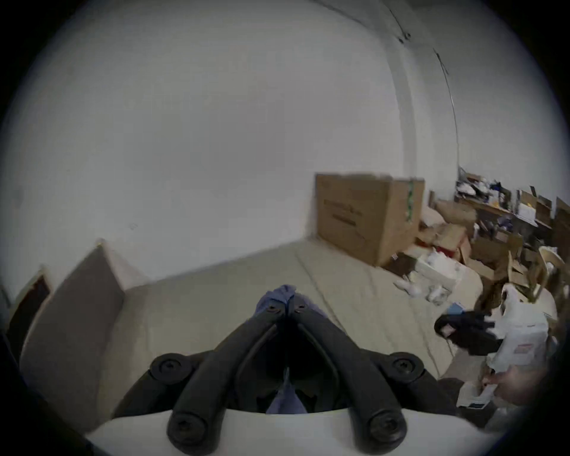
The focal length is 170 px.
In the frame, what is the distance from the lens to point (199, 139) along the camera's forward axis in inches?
30.50

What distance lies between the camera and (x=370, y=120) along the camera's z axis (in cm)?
128.2

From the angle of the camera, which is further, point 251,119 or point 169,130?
point 251,119

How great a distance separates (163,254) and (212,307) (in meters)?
0.497

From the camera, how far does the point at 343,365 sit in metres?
0.047

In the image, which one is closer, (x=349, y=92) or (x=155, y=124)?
(x=155, y=124)

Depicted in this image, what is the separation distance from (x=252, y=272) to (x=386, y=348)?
2.465 ft

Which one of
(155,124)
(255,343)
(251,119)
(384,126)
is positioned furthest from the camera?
(384,126)

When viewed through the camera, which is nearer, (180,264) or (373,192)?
(373,192)

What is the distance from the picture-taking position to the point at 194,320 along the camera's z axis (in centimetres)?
58.3

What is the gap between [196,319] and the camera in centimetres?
58.8

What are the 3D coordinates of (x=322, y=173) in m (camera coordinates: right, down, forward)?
(0.283, -0.426, 1.226)

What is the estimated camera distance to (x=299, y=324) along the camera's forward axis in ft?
0.264

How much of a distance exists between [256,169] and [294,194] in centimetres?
32.6

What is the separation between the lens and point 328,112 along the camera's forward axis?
1070mm

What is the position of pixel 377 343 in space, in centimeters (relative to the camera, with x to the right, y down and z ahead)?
(32.1, 40.0, 44.2)

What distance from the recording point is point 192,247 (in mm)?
937

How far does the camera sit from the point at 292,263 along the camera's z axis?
989 mm

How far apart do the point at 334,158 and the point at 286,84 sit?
679mm

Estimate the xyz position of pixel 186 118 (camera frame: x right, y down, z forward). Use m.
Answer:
(-0.543, -0.613, 0.697)

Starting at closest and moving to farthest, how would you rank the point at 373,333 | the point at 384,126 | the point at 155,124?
the point at 373,333, the point at 155,124, the point at 384,126

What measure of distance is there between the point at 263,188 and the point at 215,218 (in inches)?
13.69

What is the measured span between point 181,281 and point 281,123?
115.7cm
